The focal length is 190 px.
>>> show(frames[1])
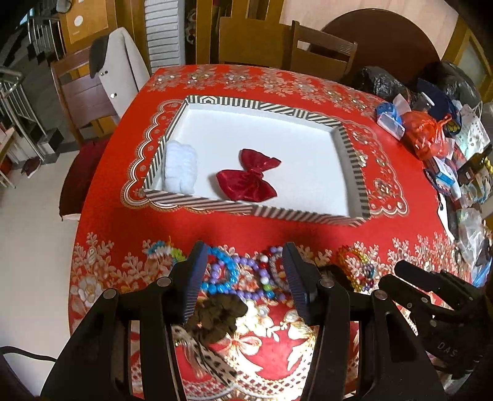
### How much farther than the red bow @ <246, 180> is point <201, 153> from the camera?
4.3 centimetres

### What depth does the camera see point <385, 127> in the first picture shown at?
44.4 centimetres

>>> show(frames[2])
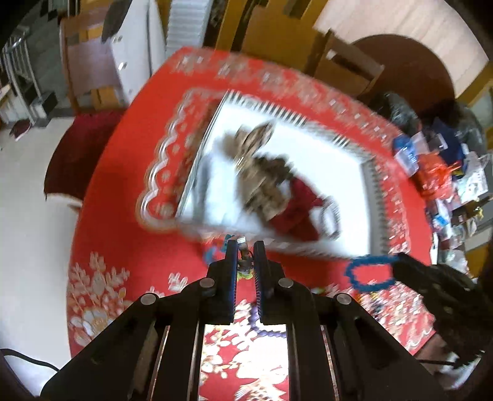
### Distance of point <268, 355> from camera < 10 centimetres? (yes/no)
no

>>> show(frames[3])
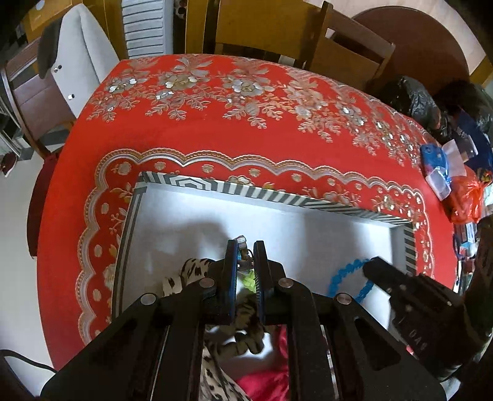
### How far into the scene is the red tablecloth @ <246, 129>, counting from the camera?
22.3 centimetres

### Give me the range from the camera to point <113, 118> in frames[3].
19.4 centimetres

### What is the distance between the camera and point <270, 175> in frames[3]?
20.5 centimetres

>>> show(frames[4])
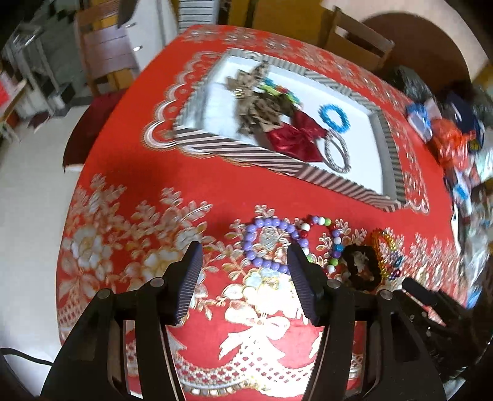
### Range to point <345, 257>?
19.5 centimetres

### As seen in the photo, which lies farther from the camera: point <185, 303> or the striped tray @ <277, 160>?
the striped tray @ <277, 160>

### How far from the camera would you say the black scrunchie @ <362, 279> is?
18.4 centimetres

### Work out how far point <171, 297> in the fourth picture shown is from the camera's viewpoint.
7.0 centimetres

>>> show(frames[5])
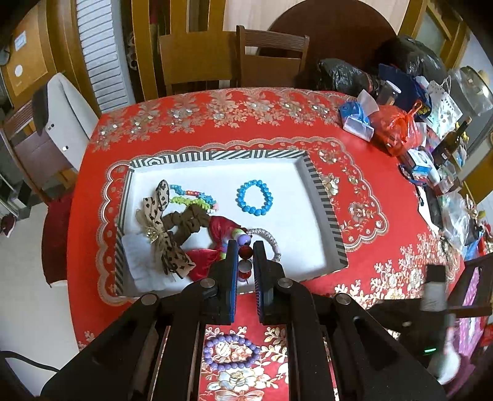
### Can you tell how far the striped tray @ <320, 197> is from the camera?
31.2 centimetres

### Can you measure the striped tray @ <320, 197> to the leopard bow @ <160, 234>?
26.2 centimetres

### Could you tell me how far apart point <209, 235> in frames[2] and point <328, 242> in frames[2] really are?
17.2 centimetres

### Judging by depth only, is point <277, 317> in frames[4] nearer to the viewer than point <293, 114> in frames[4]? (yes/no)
yes

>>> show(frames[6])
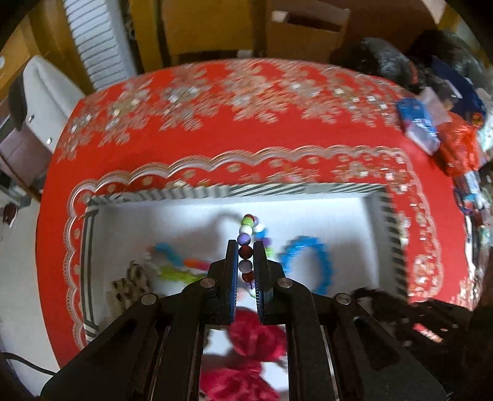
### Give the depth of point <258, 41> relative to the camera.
53.5 centimetres

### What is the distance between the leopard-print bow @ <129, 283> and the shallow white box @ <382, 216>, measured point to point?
26.5 centimetres

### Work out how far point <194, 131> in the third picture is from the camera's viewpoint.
20.7 centimetres

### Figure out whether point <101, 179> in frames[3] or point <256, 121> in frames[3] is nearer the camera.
point <101, 179> in frames[3]

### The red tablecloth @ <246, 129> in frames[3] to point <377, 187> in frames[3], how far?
21.3 centimetres

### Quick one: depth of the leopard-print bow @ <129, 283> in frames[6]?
11.7 centimetres

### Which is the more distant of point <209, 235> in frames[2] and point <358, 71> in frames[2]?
point <358, 71> in frames[2]

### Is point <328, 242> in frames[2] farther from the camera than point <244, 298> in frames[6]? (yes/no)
yes

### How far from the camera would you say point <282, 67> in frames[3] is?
30.2 centimetres

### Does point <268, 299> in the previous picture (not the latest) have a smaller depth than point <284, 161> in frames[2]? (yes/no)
yes

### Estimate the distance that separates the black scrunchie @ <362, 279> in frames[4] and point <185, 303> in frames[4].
20.7 centimetres

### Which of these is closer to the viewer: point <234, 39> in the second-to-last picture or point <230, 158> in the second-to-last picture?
point <230, 158> in the second-to-last picture

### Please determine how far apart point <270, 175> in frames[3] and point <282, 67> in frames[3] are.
25.9 centimetres

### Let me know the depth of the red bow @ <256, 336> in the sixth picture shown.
13.4 centimetres

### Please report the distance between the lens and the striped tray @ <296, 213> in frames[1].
23.4 centimetres

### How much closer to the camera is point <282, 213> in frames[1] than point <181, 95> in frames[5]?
23.2 centimetres

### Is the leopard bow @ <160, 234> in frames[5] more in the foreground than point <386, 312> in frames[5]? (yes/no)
no

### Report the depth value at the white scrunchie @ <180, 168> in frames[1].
24.1 centimetres

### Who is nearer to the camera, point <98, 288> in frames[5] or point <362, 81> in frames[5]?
point <98, 288> in frames[5]

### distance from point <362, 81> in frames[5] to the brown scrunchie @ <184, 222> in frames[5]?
103.6 centimetres

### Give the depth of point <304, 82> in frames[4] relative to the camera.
29.9 centimetres

